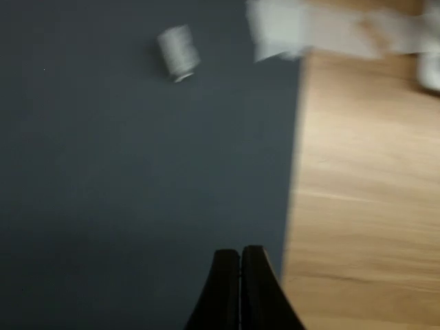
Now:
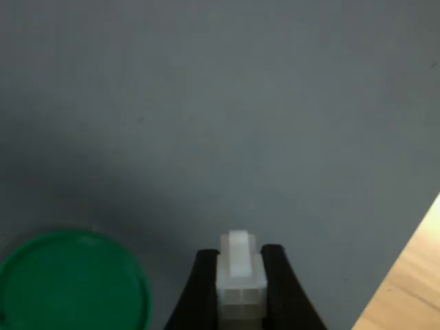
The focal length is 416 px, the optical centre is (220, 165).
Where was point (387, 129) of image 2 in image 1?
[212, 150]
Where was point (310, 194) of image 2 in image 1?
[172, 230]
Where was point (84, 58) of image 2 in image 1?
out of view
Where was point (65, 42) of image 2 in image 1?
out of view
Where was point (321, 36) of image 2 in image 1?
[121, 102]
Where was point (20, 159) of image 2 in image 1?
out of view
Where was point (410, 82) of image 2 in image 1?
[213, 106]
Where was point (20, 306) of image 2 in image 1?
out of view
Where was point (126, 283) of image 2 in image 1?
out of view
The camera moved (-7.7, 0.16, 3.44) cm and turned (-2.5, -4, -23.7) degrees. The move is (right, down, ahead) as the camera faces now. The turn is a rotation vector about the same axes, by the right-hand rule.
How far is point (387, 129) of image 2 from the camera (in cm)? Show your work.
In image 1: (212, 150)
Lens distortion: small
Corrected for the turn = (212, 150) rotated by (2.5, 4, 23.7) degrees = (251, 136)
Shift in x = 251 - 387 = -136 px
Pixels from centre = 251 - 220 = 31 px
Depth = (focal length * move right - pixels from centre * move ahead) / shift = (416 * (-7.7) - 31 * 3.44) / (-136) = (-3203.2 - 106.64) / (-136) = -3309.84 / (-136) = 24.3 cm
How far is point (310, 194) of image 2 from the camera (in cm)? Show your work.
In image 1: (172, 230)
Lens distortion: small
Corrected for the turn = (172, 230) rotated by (2.5, 4, 23.7) degrees = (183, 193)
Shift in x = 183 - 310 = -127 px
Pixels from centre = 183 - 220 = -37 px
Depth = (focal length * move right - pixels from centre * move ahead) / shift = (416 * (-7.7) - (-37) * 3.44) / (-127) = (-3203.2 - (-127.28)) / (-127) = -3075.92 / (-127) = 24.2 cm
